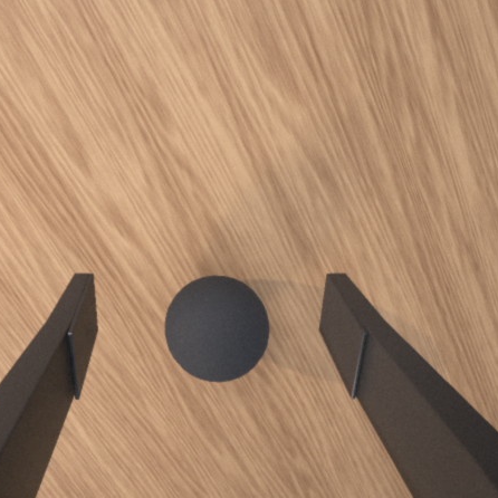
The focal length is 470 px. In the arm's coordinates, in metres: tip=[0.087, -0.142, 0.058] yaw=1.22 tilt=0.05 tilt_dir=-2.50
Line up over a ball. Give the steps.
Ball: pixel (217, 328)
Going straight down, the gripper lands at: (205, 183)
Gap right in the picture ≈ 0.007 m
Gap up in the picture ≈ -0.069 m
Picture right, in the arm's axes = (cos(yaw), sin(yaw)) = (cos(1.22), sin(1.22)) = (0.344, 0.939)
Picture up, in the arm's axes = (-sin(yaw), cos(yaw)) = (-0.939, 0.344)
Move = gap right × picture right + gap up × picture up = 0.007 × (0.344, 0.939) + (-0.069) × (-0.939, 0.344) = (0.067, -0.017) m
New position = tip + move = (0.087, -0.142) + (0.067, -0.017) = (0.154, -0.159) m
Length of the move = √(0.067² + (-0.017)²) = 0.069 m
Already lined up (within 0.02 m)? 0.069 ≥ 0.02, so no
